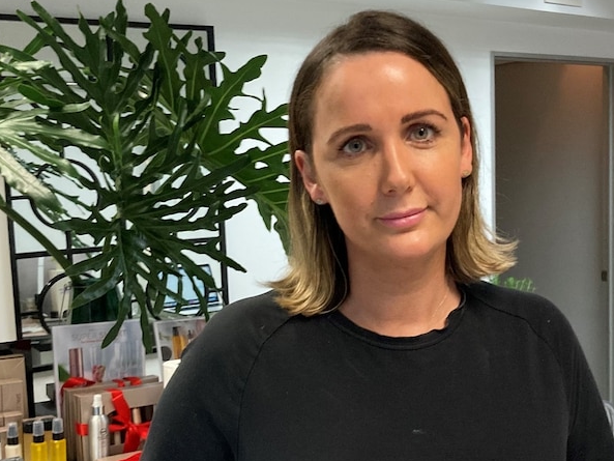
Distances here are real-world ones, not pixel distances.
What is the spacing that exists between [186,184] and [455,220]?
0.89m

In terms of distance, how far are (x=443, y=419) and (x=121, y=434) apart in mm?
1350

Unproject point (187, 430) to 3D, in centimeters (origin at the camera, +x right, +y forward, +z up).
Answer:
(-15, 106, -25)

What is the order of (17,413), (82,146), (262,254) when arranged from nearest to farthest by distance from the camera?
(82,146), (17,413), (262,254)

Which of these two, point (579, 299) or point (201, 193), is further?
point (579, 299)

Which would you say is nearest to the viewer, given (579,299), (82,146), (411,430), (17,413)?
(411,430)

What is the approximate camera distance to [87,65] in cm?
182

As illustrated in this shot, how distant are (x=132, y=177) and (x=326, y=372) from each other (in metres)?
0.91

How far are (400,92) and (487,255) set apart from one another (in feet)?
1.01

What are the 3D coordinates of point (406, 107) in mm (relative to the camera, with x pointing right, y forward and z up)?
(125, 1035, 155)

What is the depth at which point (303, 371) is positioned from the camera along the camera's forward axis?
1.06m

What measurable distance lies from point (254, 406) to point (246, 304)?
16cm

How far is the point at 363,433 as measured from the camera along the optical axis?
1.02 metres

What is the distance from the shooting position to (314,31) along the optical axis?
3.73 m

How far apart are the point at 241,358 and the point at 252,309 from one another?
8cm

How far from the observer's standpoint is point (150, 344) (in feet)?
6.42

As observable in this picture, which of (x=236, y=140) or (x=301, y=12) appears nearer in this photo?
(x=236, y=140)

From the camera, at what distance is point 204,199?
75.5 inches

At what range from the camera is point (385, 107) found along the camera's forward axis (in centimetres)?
103

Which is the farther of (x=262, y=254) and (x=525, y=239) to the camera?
(x=525, y=239)

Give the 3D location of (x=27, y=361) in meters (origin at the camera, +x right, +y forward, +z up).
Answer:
(-0.77, 2.33, -0.36)

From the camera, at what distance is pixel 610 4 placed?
425 cm

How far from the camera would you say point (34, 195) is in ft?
5.42
